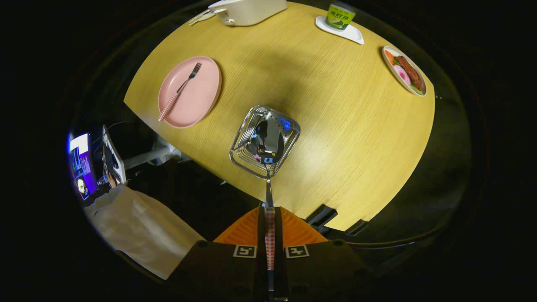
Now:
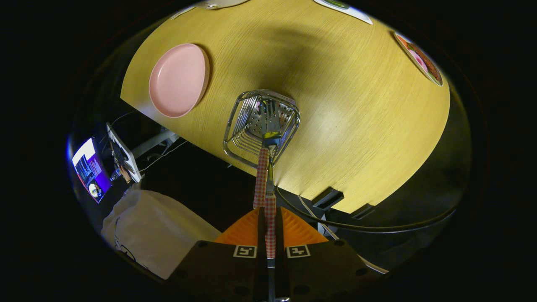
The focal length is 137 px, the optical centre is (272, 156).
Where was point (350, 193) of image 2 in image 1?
[343, 210]
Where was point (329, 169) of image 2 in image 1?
[322, 186]
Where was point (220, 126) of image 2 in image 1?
[221, 142]
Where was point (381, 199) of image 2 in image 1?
[373, 215]
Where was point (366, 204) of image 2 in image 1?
[360, 220]
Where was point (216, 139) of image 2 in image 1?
[216, 154]
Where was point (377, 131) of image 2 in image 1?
[364, 148]
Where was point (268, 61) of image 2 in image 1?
[272, 86]
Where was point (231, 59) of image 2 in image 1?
[240, 80]
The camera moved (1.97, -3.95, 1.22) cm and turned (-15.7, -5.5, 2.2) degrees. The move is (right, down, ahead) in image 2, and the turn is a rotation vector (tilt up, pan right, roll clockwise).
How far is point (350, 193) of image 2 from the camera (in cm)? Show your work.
In image 1: (343, 210)
Lens distortion: too large to triangulate
Depth ≈ 30.6 cm
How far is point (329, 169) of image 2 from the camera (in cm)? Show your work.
In image 1: (322, 186)
Lens distortion: too large to triangulate
Depth ≈ 27.5 cm
